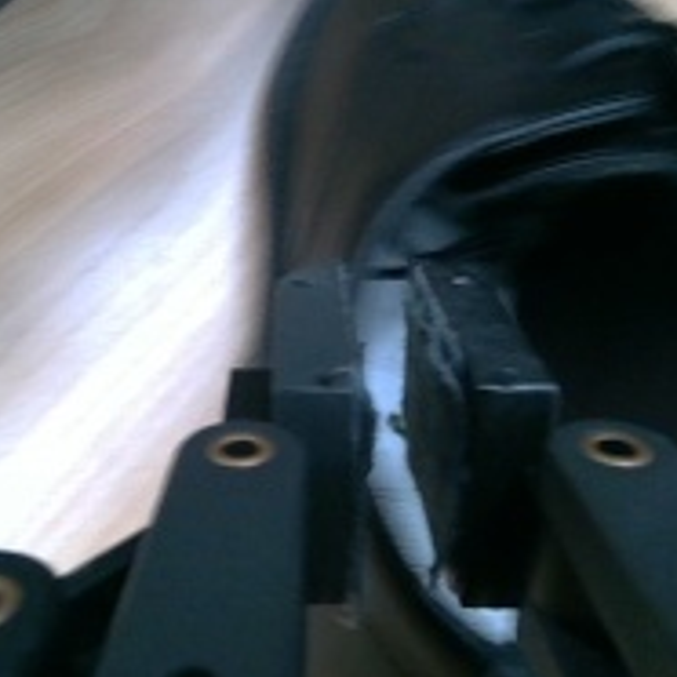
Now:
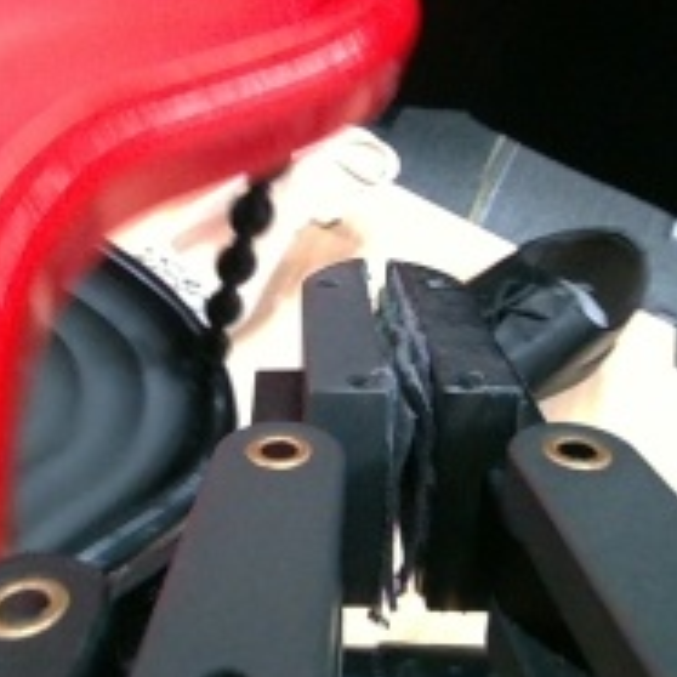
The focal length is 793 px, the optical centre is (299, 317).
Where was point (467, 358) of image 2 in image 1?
on the gripper
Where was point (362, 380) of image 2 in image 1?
moved
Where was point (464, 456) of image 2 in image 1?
on the gripper
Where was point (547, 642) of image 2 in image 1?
on the gripper
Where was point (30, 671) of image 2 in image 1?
on the gripper
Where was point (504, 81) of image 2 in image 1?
out of view
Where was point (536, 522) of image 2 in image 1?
on the gripper
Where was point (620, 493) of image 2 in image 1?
on the gripper
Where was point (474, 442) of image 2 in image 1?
on the gripper
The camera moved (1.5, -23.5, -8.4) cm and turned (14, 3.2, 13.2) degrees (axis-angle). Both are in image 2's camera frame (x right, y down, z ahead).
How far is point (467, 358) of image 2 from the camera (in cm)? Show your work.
Match in image 1: it moves with the camera, so can't triangulate
Estimated depth ≈ 8.7 cm
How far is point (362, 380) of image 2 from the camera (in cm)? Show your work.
Match in image 1: it moved, so can't triangulate
Estimated depth ≈ 8.4 cm
